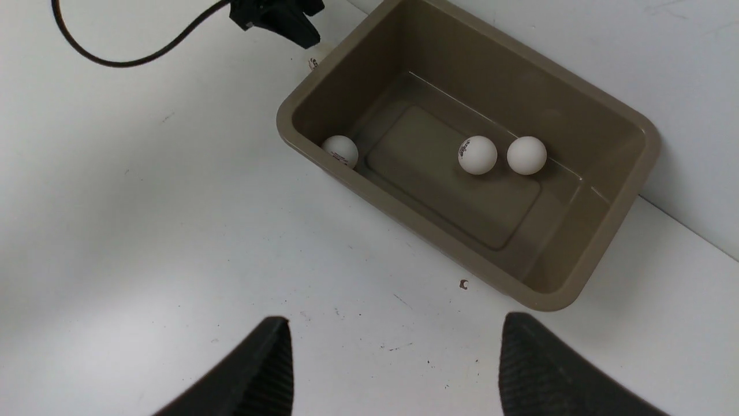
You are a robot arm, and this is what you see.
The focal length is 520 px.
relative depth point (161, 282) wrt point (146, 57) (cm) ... -10.3
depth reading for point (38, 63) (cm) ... 59.0
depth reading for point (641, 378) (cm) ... 49.4
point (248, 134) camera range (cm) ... 57.1
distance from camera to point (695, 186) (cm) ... 52.3
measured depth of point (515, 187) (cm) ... 56.7
